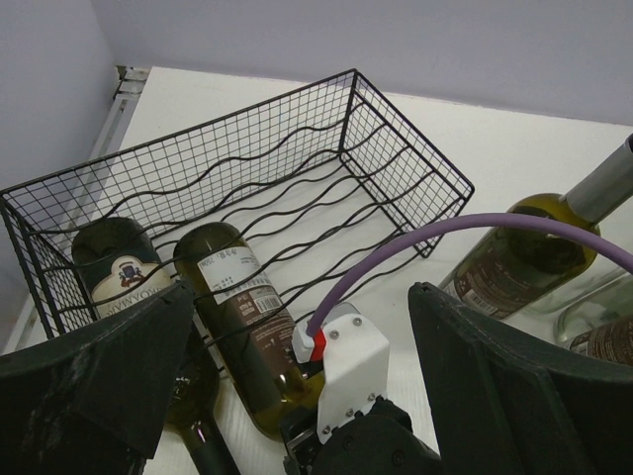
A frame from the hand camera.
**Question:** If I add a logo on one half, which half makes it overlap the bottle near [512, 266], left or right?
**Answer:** Right.

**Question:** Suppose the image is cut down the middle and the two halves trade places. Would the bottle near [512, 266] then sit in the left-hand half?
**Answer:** Yes.

